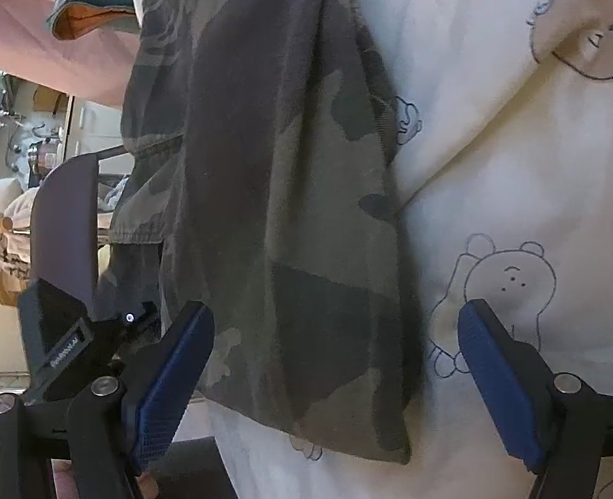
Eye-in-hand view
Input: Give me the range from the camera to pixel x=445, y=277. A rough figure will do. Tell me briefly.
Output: The camera sees pixel x=445, y=277 at a depth of 12 centimeters.
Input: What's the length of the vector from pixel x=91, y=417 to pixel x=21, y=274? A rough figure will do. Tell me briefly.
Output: Going straight from pixel x=91, y=417 to pixel x=21, y=274 covers 169 centimeters.
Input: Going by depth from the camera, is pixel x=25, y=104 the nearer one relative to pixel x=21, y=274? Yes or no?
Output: No.
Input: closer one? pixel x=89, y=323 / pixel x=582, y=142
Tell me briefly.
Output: Comparing pixel x=89, y=323 and pixel x=582, y=142, the smaller distance from the camera belongs to pixel x=582, y=142.
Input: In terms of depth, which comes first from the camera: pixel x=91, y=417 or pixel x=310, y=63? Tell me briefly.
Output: From the camera's viewpoint, the closer of pixel x=91, y=417 and pixel x=310, y=63 is pixel x=91, y=417.
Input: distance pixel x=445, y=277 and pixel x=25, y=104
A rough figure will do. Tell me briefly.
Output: Between pixel x=445, y=277 and pixel x=25, y=104, the distance is 324 centimeters.
